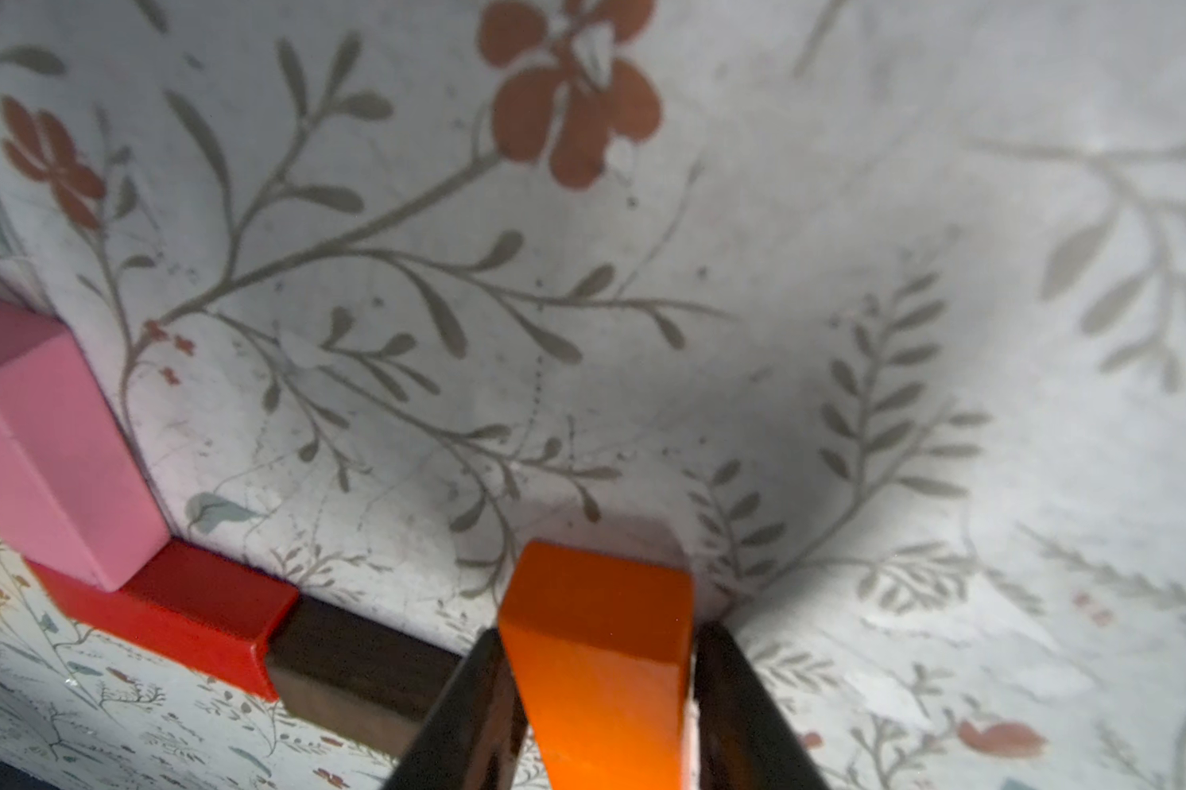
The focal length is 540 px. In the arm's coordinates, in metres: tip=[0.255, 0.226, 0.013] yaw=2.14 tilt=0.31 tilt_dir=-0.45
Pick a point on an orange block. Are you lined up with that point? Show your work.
Orange block: pixel (602, 702)
Going straight down, the gripper lands at: (619, 650)
Error right in the picture ≈ -0.001 m
Error up in the picture ≈ 0.001 m
Picture right, in the arm's axes = (cos(yaw), sin(yaw)) = (cos(2.14), sin(2.14)) = (-0.539, 0.842)
Picture up, in the arm's axes = (-sin(yaw), cos(yaw)) = (-0.842, -0.539)
Move = error right × picture right + error up × picture up = -0.001 × (-0.539, 0.842) + 0.001 × (-0.842, -0.539) = (0.000, -0.001) m
New position = tip + move = (0.255, 0.226) + (0.000, -0.001) = (0.255, 0.225) m
Distance to move = √(0.000² + (-0.001)²) = 0.001 m
Lined up (within 0.02 m)? 0.001 < 0.02, so yes
